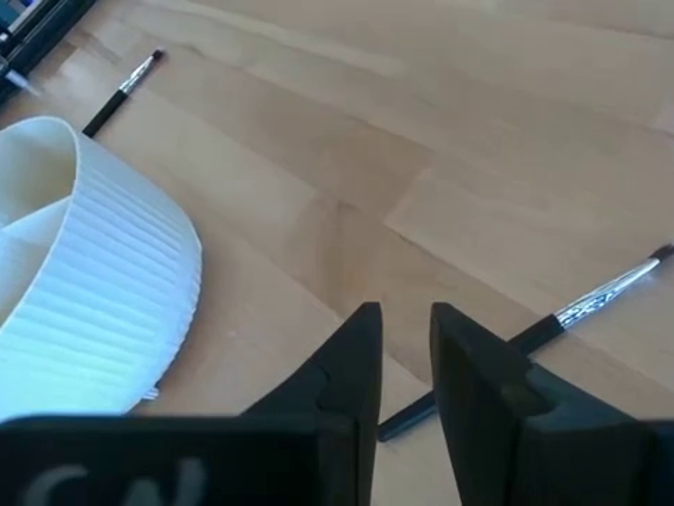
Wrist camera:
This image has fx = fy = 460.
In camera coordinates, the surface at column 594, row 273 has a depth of 17.8 cm.
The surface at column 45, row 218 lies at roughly 20.2 cm from the camera.
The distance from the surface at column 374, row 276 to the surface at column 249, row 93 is 18.8 cm.
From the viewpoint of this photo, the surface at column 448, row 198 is 22.3 cm away.
